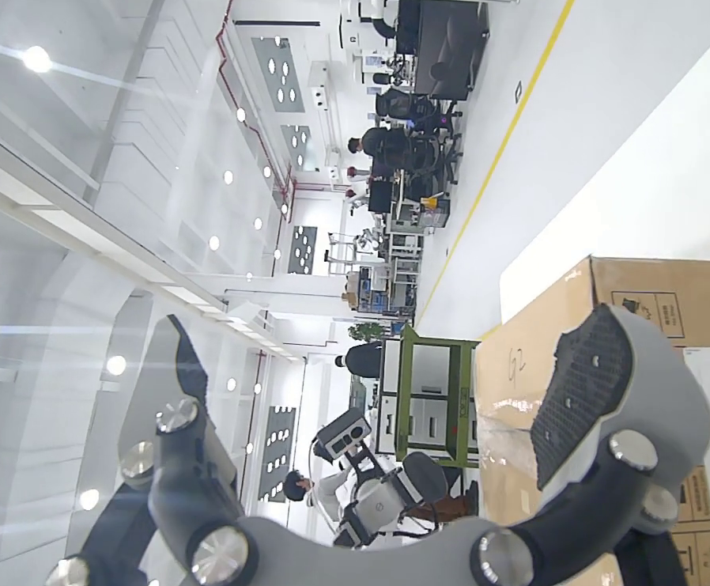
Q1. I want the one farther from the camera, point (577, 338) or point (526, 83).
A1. point (526, 83)

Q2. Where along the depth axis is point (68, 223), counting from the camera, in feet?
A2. 12.1 feet

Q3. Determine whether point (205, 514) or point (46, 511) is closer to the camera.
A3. point (205, 514)

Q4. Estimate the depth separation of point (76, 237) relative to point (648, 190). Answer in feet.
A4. 11.4 feet

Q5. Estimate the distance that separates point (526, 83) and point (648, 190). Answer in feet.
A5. 8.4 feet

